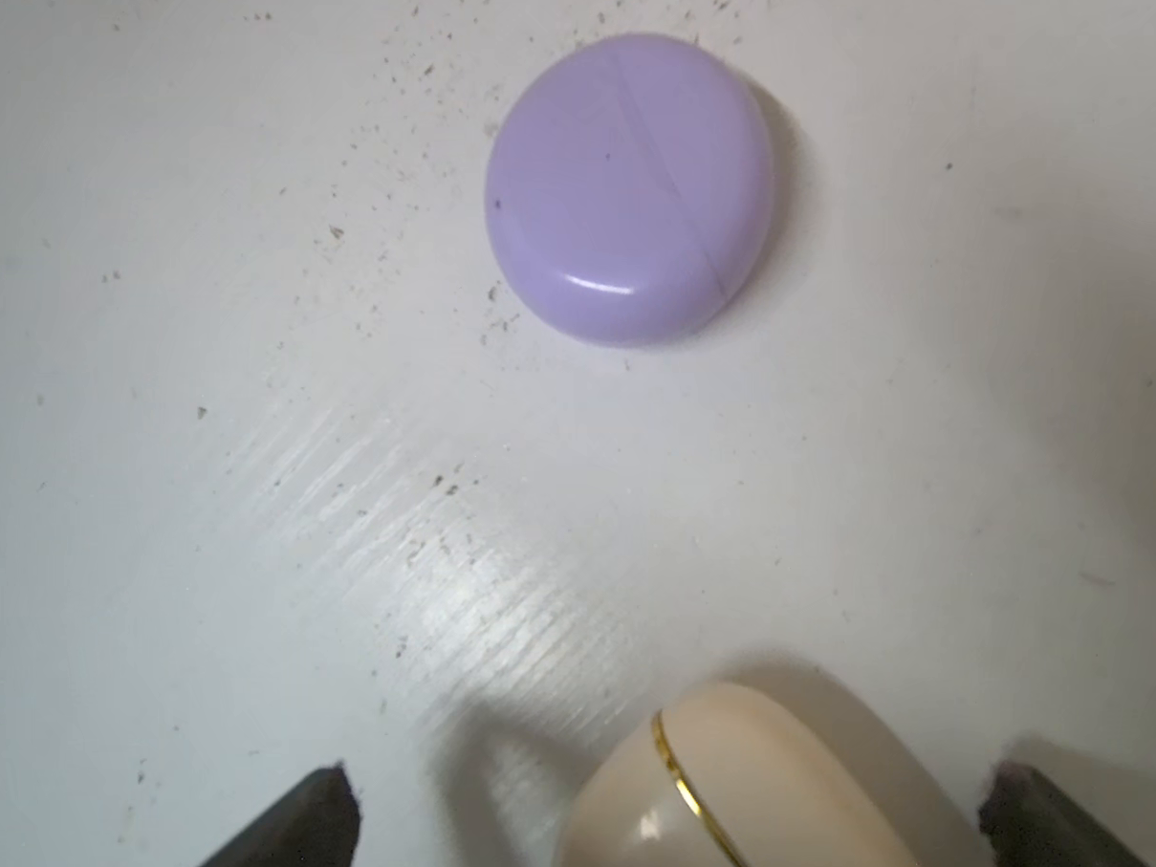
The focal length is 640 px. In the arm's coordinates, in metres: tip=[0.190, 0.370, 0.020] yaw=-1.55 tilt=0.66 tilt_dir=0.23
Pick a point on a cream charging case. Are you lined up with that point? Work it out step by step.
Cream charging case: pixel (764, 865)
Going straight down, the gripper lands at: (663, 804)
Error right in the picture ≈ 0.015 m
Error up in the picture ≈ -0.003 m
Picture right, in the arm's axes = (cos(yaw), sin(yaw)) = (cos(-1.55), sin(-1.55)) = (0.021, -1.000)
Picture up, in the arm's axes = (-sin(yaw), cos(yaw)) = (1.000, 0.021)
Move = error right × picture right + error up × picture up = 0.015 × (0.021, -1.000) + (-0.003) × (1.000, 0.021) = (-0.003, -0.015) m
Goal = tip + move = (0.190, 0.370) + (-0.003, -0.015) = (0.187, 0.355) m
Length of the move = √((-0.003)² + (-0.015)²) = 0.015 m
Lined up (within 0.02 m)? 0.015 < 0.02, so yes
